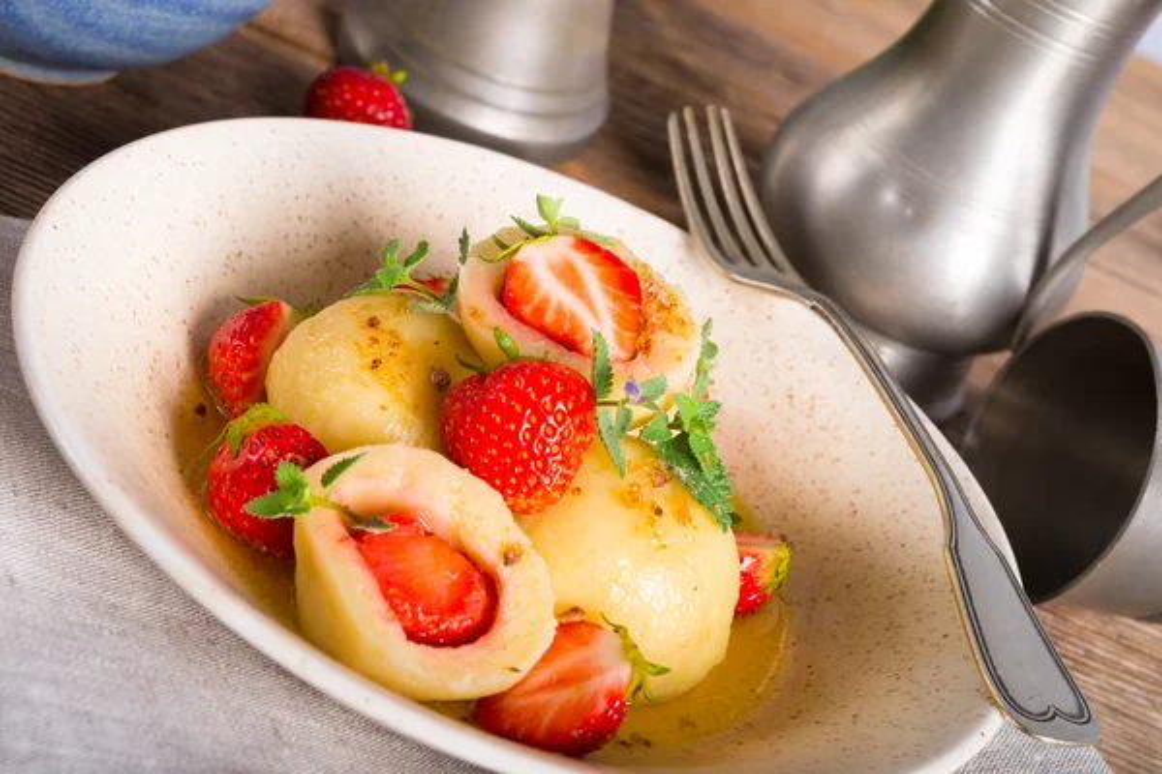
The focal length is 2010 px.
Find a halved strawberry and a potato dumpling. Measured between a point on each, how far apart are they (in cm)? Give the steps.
Halved strawberry: at (572, 691), depth ≈ 41.4 cm
Potato dumpling: at (361, 598), depth ≈ 39.6 cm
Offset across the image ≈ 4.6 cm
Depth offset = 41.4 − 39.6 = 1.8 cm
Total distance = √(offset across the image² + depth offset²) = √(4.6² + 1.8²) = 4.9 cm
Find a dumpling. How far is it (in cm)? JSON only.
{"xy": [643, 564], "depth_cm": 45.3}
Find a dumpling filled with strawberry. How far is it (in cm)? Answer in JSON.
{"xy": [576, 302], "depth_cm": 46.4}
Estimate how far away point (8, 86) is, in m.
0.570
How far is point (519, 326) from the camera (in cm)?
46.2
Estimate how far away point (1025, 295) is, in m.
0.626
